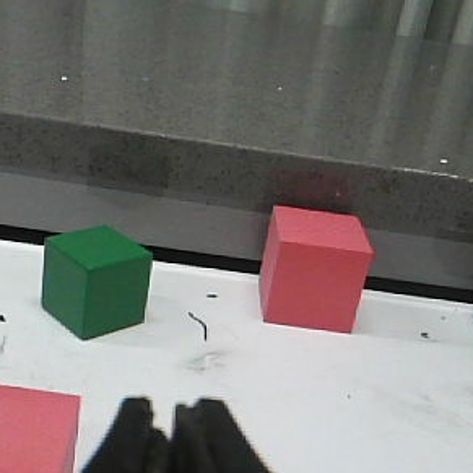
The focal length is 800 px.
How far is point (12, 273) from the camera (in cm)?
54.0
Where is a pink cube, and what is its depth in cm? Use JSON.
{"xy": [319, 252], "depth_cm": 50.2}
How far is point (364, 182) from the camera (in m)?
0.557
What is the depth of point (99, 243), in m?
0.486
